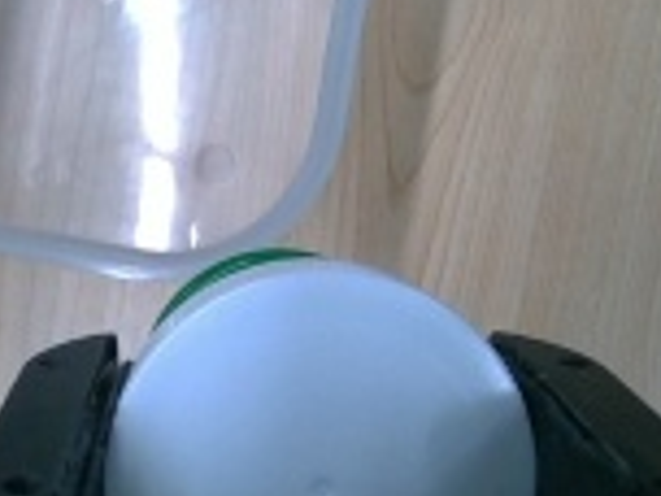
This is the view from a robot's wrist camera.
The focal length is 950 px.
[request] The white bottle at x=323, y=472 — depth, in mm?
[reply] 85
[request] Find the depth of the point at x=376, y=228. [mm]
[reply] 273
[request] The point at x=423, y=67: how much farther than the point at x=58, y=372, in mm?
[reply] 183
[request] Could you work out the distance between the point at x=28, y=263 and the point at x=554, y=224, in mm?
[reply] 150
